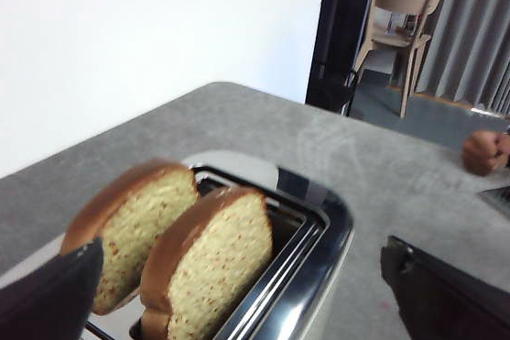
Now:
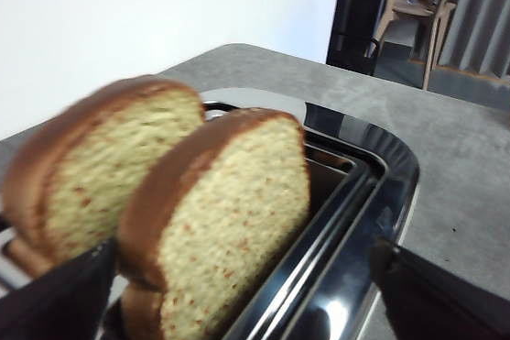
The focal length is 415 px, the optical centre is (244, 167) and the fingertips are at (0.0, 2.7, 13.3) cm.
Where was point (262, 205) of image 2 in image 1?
[235, 253]
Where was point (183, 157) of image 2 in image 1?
[183, 227]
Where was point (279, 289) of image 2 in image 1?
[246, 311]
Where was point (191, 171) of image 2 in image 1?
[189, 238]
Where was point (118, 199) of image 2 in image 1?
[135, 248]
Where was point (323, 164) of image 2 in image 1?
[283, 217]
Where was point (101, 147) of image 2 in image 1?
[127, 215]
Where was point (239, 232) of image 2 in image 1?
[219, 273]
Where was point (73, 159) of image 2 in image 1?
[110, 224]
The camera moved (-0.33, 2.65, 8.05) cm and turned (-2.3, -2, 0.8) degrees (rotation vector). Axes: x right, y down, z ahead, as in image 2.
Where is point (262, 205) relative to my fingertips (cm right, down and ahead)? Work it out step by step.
Match in image 1: (235, 253)
Lens distortion: small
Corrected for the turn = (235, 253) rotated by (2.3, 2, -0.8) degrees = (251, 236)
Shift in y = 236 - 205 = 31 px
Pixels from centre = 236 - 167 = 69 px
Depth = (focal length · move down - pixels from centre · move ahead) / shift = (415 · 2.65 - 69 · 8.05) / 31 = (1099.75 - 555.45) / 31 = 544.3 / 31 = 17.6 cm
Right of the camera = (x - centre x) · depth / focal length = (262 - 244) · 17.6 / 415 = 0.8 cm
Down from the camera = (y - centre y) · depth / focal length = (205 - 167) · 17.6 / 415 = 1.6 cm
From the fingertips = (right, down, depth) - fingertips = (0.8, 1.6, 17.6) - (0.0, 2.7, 13.3) = (0.8, -1.1, 4.3) cm
Between the fingers? no
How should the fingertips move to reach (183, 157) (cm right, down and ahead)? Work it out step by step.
Match in image 1: (183, 227)
Lens distortion: small
Corrected for the turn = (183, 227) rotated by (2.3, 2, -0.8) degrees = (199, 211)
Shift in y = 211 - 157 = 54 px
Pixels from centre = 211 - 167 = 44 px
Depth = (focal length · move down - pixels from centre · move ahead) / shift = (415 · 2.65 - 44 · 8.05) / 54 = (1099.75 - 354.2) / 54 = 745.55 / 54 = 13.8 cm
Right of the camera = (x - centre x) · depth / focal length = (183 - 244) · 13.8 / 415 = -2.0 cm
Down from the camera = (y - centre y) · depth / focal length = (157 - 167) · 13.8 / 415 = -0.3 cm
From the fingertips = (right, down, depth) - fingertips = (-2.0, -0.3, 13.8) - (0.0, 2.7, 13.3) = (-2.0, -3.0, 0.5) cm
Between the fingers? no
